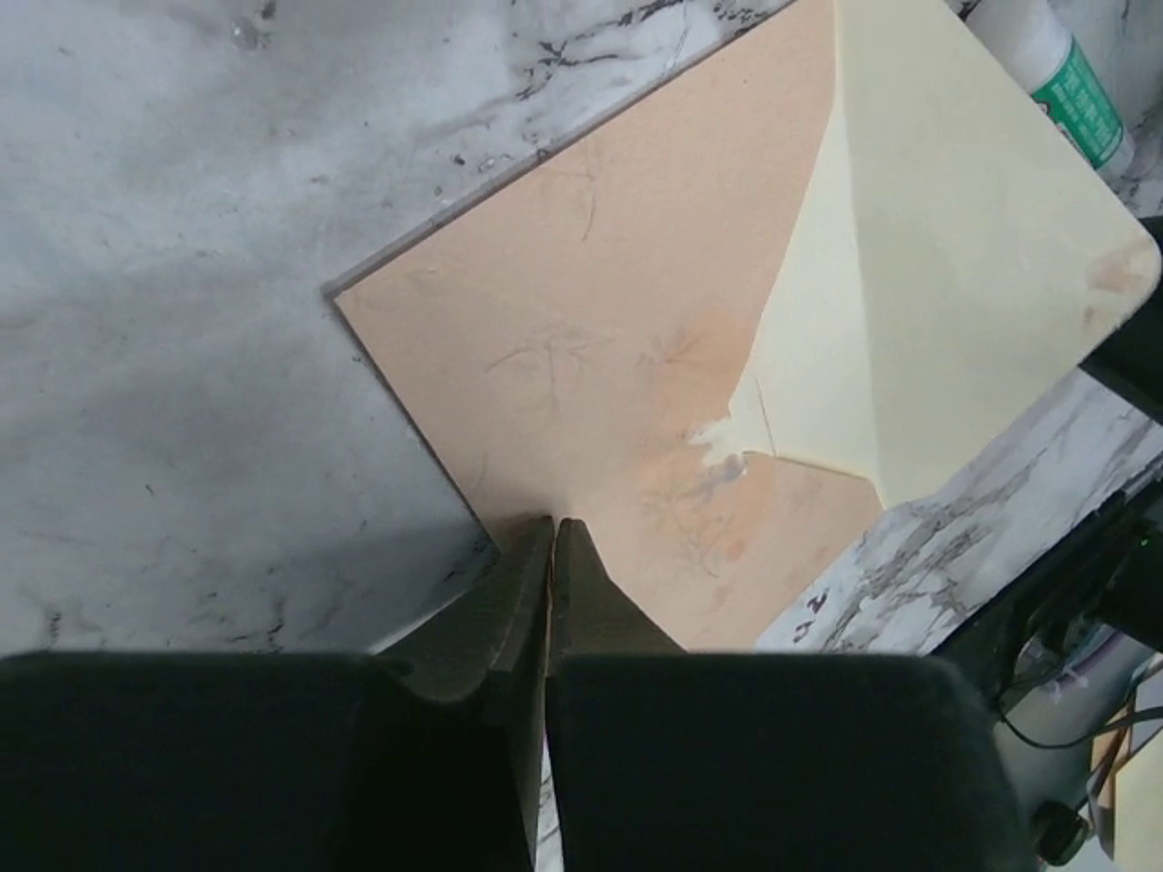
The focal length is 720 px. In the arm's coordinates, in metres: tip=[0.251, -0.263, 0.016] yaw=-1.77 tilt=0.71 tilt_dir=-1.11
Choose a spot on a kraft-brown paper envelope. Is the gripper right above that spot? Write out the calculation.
Kraft-brown paper envelope: pixel (564, 335)
Spot straight below the gripper: (546, 526)
Offset right in the image ≈ 0.004 m
Offset up in the image ≈ 0.042 m
Image right, in the arm's axes = (cos(yaw), sin(yaw)) = (cos(-1.77), sin(-1.77)) = (-0.198, -0.980)
Image up, in the arm's axes = (-sin(yaw), cos(yaw)) = (0.980, -0.198)
Move = offset right · image right + offset up · image up = 0.004 · (-0.198, -0.980) + 0.042 · (0.980, -0.198) = (0.040, -0.012) m
Target = tip + move = (0.251, -0.263) + (0.040, -0.012) = (0.291, -0.275) m
Distance to move = √(0.040² + (-0.012)²) = 0.042 m
Lined up (within 0.02 m)? 0.042 ≥ 0.02, so no
